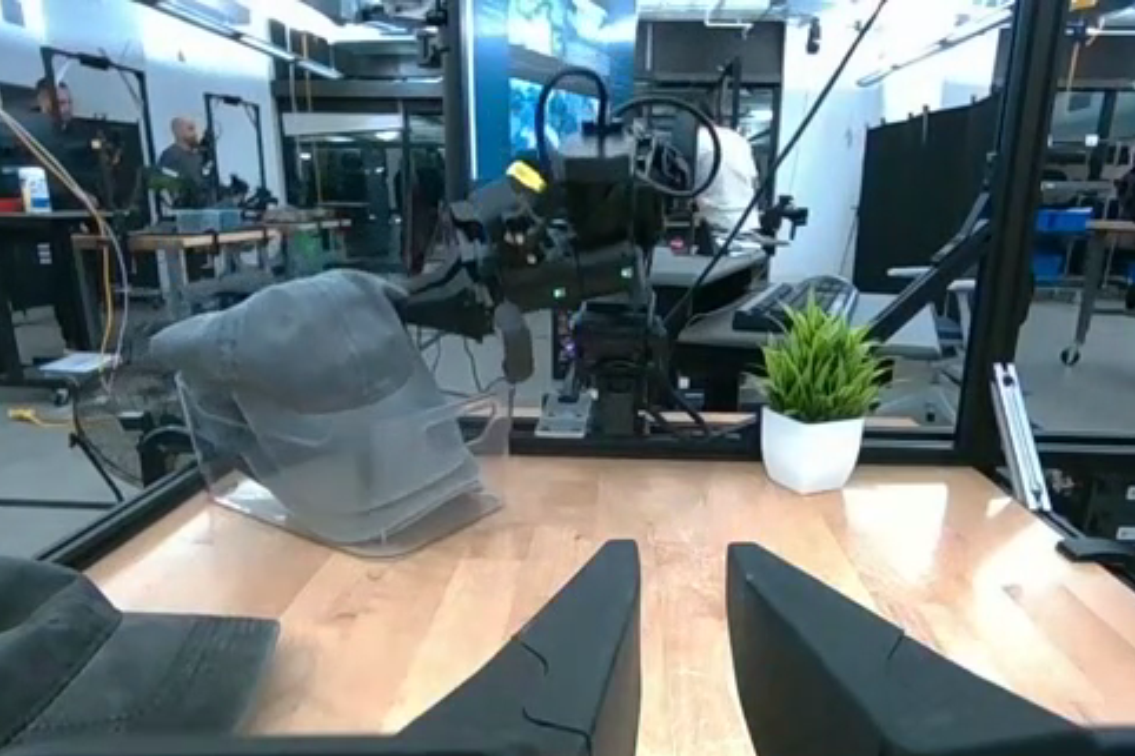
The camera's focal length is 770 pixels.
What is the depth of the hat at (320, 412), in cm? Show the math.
Real size ≈ 20.3 cm
Endpoints: (259, 292), (385, 537)
Apparent size = sqrt((385 - 259)^2 + (537 - 292)^2) = 276 px
Distance = focal length * real size / apparent size = 770 * 20.3 / 276 = 56.6 cm
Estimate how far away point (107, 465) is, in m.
2.49
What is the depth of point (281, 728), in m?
0.38
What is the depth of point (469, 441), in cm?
62.8
